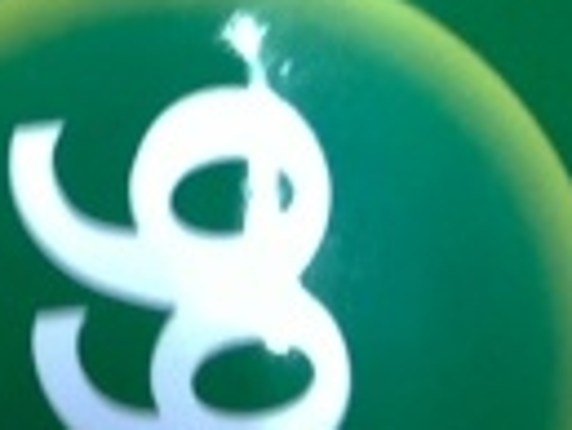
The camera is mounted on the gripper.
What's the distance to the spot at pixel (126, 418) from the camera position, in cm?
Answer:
6.3 centimeters
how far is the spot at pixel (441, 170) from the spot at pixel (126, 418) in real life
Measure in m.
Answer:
0.026 meters
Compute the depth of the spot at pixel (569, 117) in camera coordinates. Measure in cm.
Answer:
6.8 centimeters
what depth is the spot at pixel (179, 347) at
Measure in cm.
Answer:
6.3 centimeters
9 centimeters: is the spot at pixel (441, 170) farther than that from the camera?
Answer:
No
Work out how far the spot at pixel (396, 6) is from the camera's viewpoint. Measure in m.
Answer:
0.064 meters
